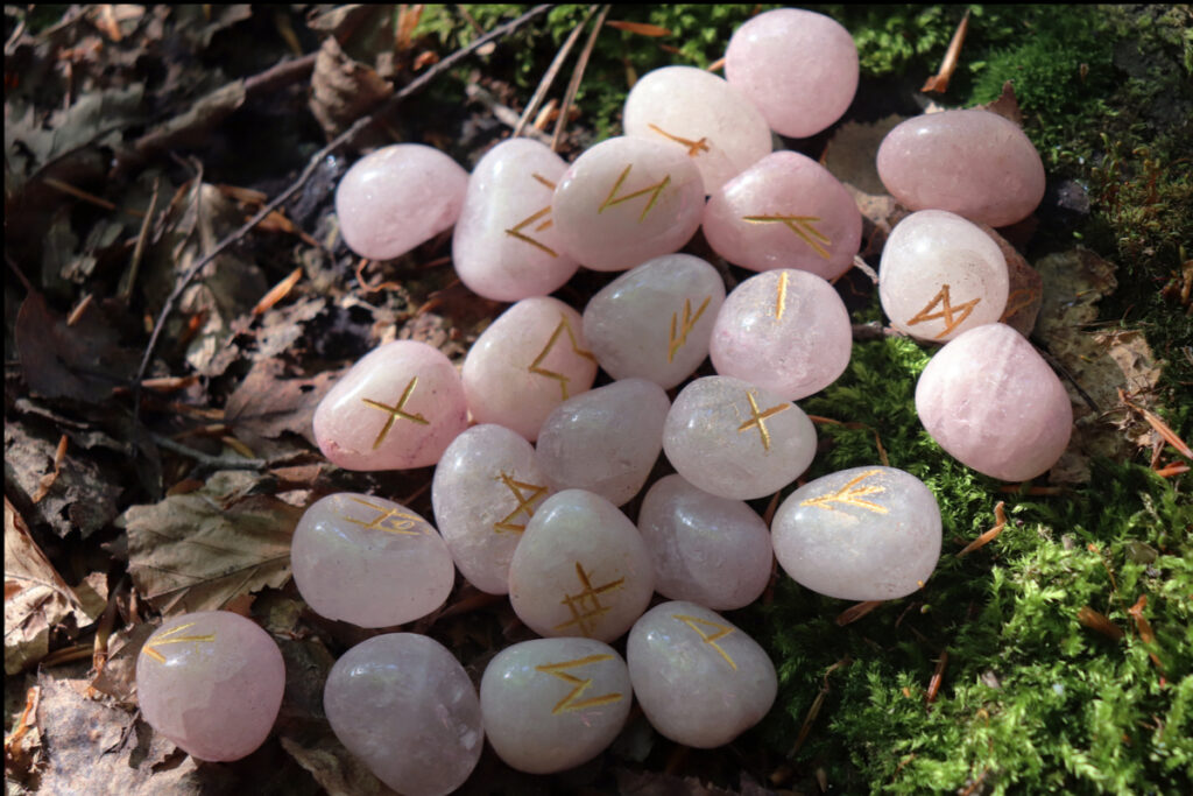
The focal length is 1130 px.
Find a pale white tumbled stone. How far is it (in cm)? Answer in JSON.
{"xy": [859, 534], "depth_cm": 13.9}
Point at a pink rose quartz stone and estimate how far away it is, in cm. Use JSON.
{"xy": [962, 166], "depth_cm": 15.7}
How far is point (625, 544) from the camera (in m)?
0.145
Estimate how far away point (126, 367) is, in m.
0.183
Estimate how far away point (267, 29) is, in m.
0.214
